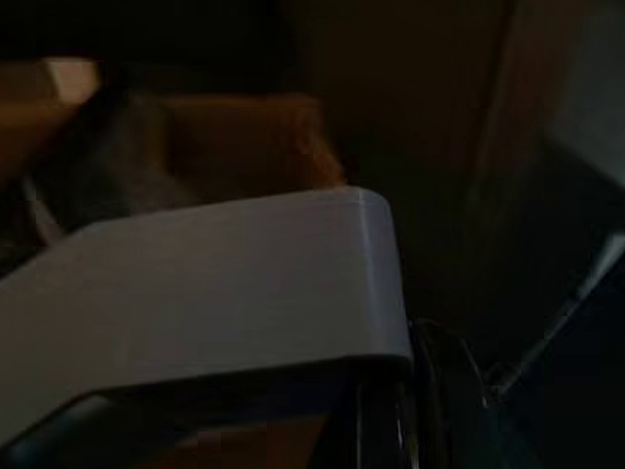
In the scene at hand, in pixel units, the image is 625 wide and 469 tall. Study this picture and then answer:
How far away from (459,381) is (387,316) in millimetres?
13

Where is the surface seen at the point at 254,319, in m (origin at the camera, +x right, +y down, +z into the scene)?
(-0.008, 0.012, 0.083)

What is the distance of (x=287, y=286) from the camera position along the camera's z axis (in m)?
0.085

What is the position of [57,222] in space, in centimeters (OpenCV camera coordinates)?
(-12.9, -0.6, 31.1)

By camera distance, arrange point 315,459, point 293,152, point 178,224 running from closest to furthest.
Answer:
1. point 315,459
2. point 178,224
3. point 293,152

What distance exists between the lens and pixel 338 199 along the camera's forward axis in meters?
0.096

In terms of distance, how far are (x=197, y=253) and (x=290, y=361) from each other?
0.027 meters

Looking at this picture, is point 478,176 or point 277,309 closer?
point 277,309

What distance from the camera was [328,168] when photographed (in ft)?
1.457

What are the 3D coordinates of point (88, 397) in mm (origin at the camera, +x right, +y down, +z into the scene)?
(-31, 23, 85)

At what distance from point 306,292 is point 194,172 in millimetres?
425

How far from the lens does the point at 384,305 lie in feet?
0.268

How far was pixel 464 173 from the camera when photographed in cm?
49.7

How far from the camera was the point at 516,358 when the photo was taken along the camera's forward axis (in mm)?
865

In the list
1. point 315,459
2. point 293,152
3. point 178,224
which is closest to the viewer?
point 315,459

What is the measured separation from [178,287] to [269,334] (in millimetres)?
18

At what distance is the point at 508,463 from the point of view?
0.068 m

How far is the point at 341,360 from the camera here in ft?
0.254

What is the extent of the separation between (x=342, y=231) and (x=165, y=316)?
1.15 inches

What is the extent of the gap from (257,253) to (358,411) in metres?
0.030

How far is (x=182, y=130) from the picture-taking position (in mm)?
477

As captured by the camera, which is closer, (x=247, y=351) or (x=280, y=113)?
(x=247, y=351)

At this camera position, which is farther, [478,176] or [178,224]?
[478,176]
